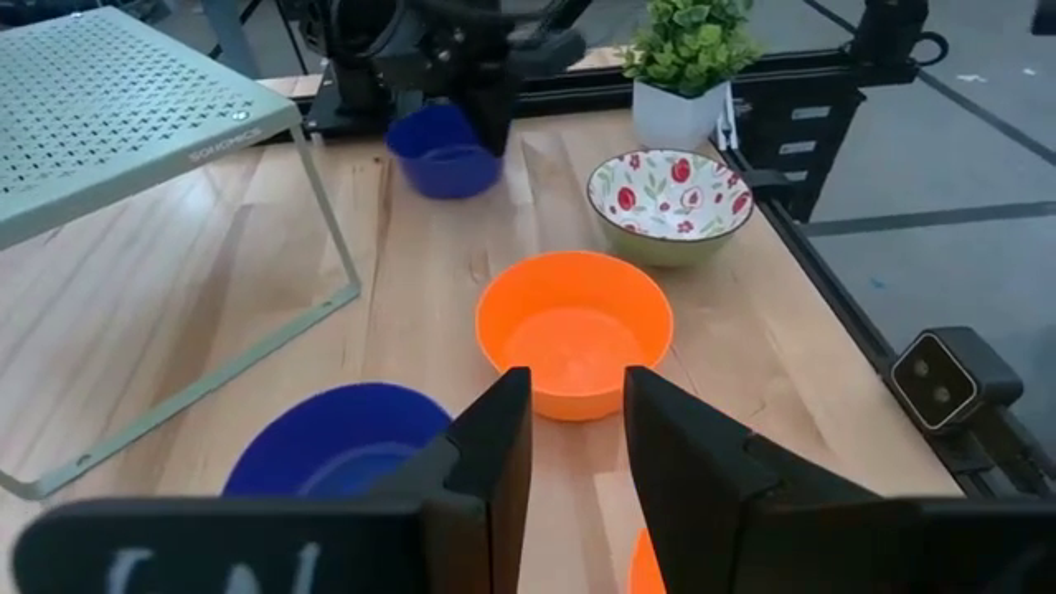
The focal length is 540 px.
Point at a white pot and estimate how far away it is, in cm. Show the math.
Location: (677, 121)
Opposite edges: (632, 115), (718, 116)
Size in the image = √((718 - 632)² + (116 - 115)²) = 86 px
True size ≈ 8.2 cm
Distance from the camera = focal length · true size / size in the image = 540 · 8.2 / 86 = 51.5 cm
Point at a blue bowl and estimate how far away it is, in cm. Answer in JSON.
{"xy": [449, 165], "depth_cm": 47.4}
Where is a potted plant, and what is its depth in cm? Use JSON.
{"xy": [690, 48], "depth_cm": 44.0}
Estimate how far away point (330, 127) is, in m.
0.561
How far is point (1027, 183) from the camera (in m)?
1.865
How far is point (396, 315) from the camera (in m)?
0.392
